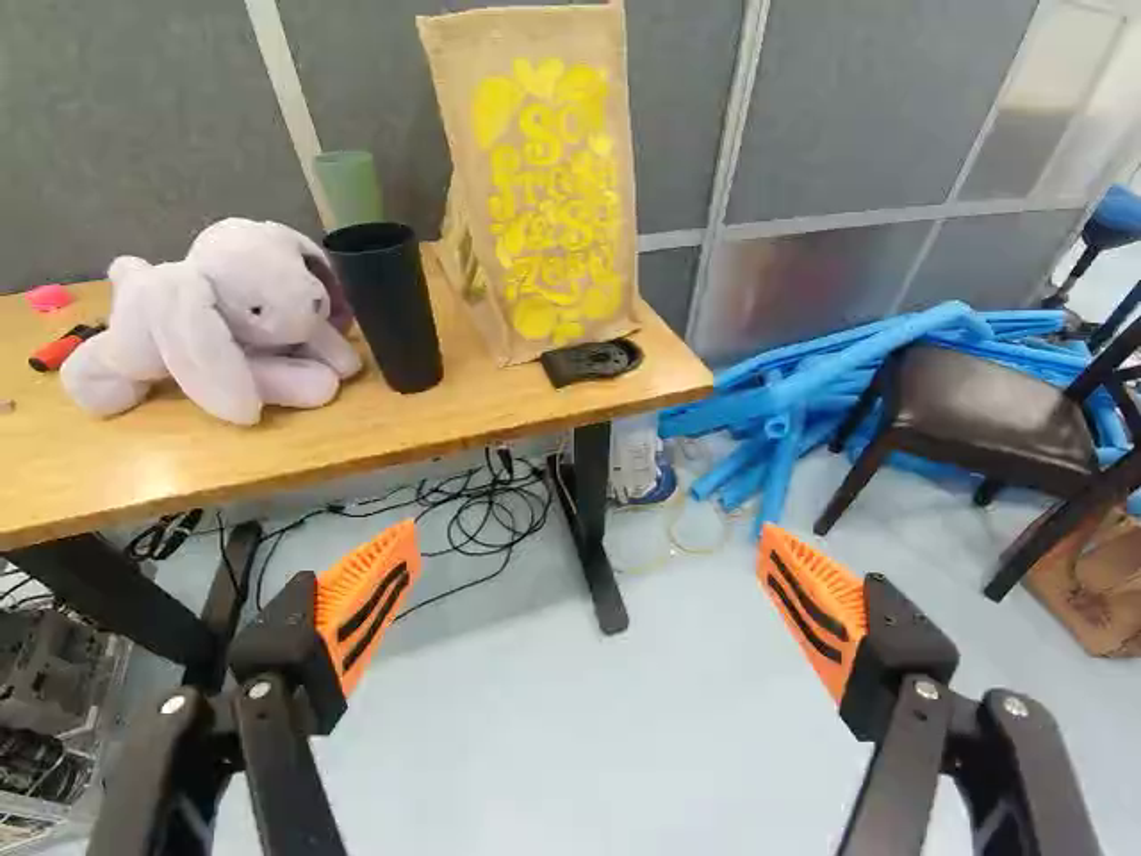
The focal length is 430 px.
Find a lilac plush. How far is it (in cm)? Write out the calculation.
Pixel: (230, 325)
Edges: (182, 260), (224, 420)
Span in the image = sqrt((224 - 182)**2 + (420 - 260)**2) = 165 px
True span ~ 15.5 cm
Distance from the camera = focal length * true span / span in the image = 430 * 15.5 / 165 = 40.4 cm
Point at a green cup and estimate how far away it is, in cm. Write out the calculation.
Pixel: (350, 189)
Edges: (322, 191), (378, 183)
Span in the image = sqrt((378 - 322)**2 + (191 - 183)**2) = 57 px
True span ~ 8.7 cm
Distance from the camera = focal length * true span / span in the image = 430 * 8.7 / 57 = 65.6 cm
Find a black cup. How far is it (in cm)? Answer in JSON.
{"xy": [389, 305], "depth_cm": 43.7}
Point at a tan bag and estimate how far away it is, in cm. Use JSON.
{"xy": [548, 204], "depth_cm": 47.5}
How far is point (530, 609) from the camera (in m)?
1.062
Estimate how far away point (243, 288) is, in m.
0.405
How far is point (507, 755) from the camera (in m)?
0.847
